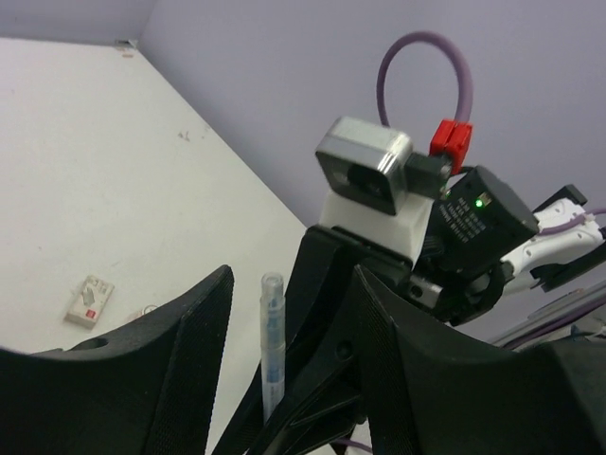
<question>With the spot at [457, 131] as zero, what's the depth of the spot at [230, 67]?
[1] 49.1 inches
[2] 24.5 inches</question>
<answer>[2]</answer>
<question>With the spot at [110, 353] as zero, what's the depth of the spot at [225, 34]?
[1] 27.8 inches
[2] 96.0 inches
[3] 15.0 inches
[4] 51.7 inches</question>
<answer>[1]</answer>
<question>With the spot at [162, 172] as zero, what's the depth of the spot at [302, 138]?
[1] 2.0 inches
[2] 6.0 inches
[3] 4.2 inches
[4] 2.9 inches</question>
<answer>[2]</answer>
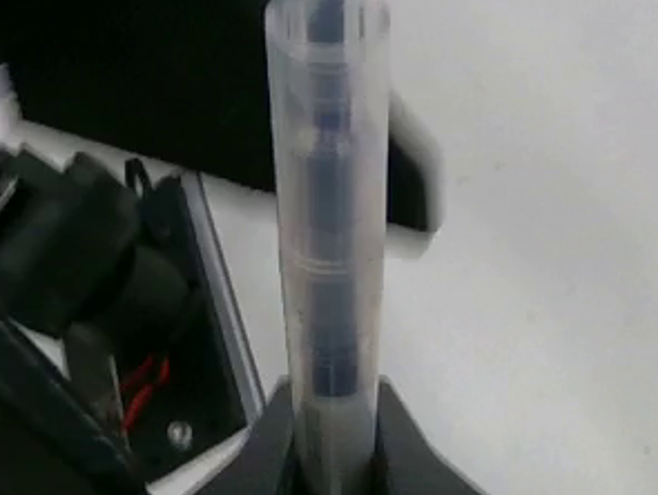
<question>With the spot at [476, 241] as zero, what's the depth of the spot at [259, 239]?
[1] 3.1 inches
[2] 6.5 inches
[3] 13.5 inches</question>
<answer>[1]</answer>
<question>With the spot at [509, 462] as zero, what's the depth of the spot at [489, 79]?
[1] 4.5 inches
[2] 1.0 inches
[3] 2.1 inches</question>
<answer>[1]</answer>
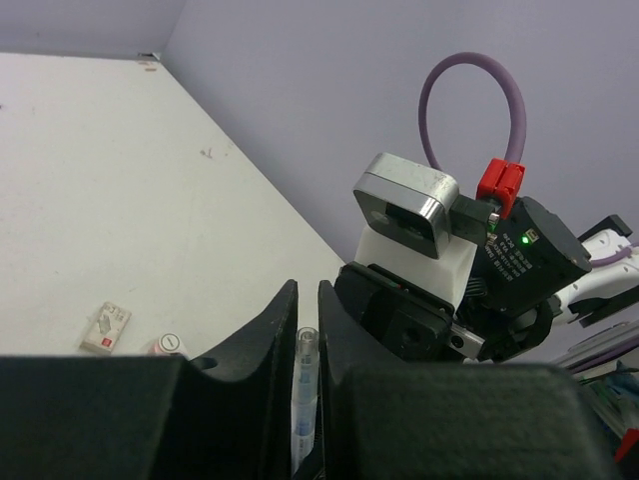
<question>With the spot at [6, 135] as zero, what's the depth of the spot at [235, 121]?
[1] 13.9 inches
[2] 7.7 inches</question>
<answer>[1]</answer>
